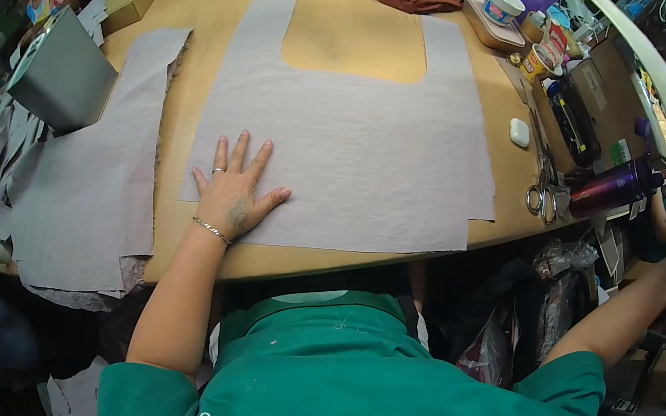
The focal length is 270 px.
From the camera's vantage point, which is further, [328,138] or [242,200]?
[328,138]

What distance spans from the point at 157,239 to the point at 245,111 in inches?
8.98

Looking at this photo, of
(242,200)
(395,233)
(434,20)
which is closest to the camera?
(242,200)

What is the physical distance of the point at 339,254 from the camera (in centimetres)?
33.2

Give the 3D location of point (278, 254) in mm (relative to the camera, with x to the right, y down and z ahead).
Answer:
(-69, 59, 327)

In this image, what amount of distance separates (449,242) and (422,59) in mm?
336

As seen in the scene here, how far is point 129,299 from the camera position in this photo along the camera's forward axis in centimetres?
36.3

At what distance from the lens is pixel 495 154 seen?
0.38m

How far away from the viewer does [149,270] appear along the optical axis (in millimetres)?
307

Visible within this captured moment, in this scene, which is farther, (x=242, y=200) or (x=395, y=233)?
(x=395, y=233)

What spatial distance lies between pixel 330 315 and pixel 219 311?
0.21 meters

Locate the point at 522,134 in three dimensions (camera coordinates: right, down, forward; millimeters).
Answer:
(349, -137, 385)

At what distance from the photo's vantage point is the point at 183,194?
1.088 feet

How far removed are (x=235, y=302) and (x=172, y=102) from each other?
34.8cm

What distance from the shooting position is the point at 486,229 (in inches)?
13.84

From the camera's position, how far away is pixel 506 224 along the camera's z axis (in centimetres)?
35.4

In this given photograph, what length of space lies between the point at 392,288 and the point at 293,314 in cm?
18.1

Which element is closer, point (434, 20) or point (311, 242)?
point (311, 242)

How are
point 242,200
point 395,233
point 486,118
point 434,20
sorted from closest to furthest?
point 242,200
point 395,233
point 486,118
point 434,20

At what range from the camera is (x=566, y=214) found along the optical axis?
0.37 metres

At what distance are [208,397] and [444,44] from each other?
0.66 m

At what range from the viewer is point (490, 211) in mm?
358

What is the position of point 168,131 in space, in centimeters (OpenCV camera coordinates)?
(-26.5, -12.1, 35.1)
